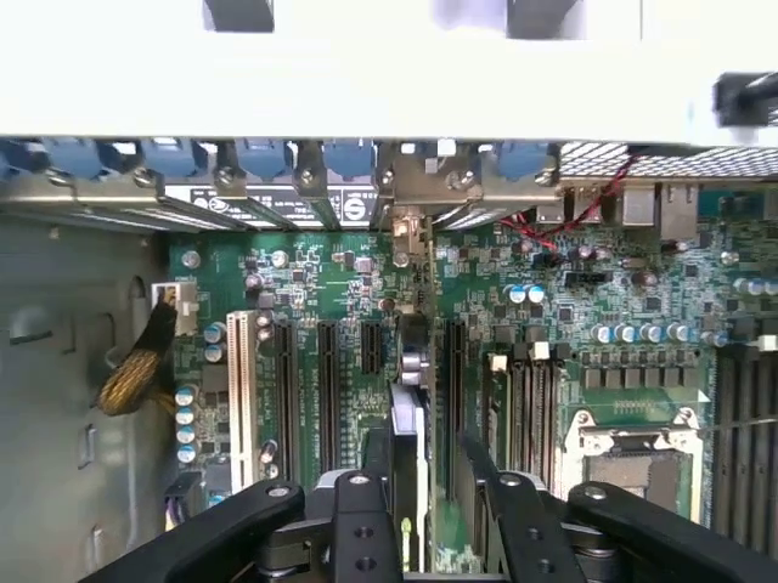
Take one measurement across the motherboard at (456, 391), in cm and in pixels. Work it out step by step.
Real size ≈ 27.4 cm
Endpoints: (177, 415), (719, 370)
Apparent size = √((719 − 177)² + (415 − 370)²) = 544 px
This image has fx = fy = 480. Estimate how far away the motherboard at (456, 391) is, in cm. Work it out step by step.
Depth = focal length × real size ÷ apparent size = 480 × 27.4 ÷ 544 = 24.2 cm
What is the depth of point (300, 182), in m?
0.121
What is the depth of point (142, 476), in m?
0.211
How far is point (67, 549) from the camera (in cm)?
15.9
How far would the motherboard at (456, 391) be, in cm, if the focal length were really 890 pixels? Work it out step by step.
Depth = focal length × real size ÷ apparent size = 890 × 27.4 ÷ 544 = 44.8 cm
